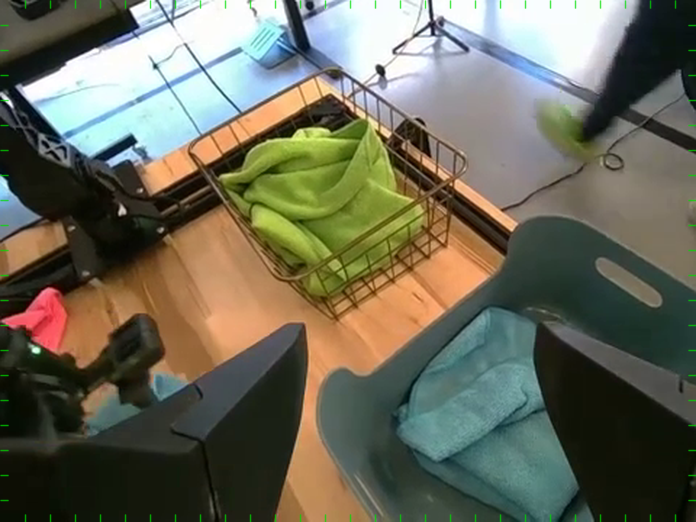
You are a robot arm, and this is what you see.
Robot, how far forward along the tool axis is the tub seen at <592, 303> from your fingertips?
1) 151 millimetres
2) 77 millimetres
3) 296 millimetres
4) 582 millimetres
3
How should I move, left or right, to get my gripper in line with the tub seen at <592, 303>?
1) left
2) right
2
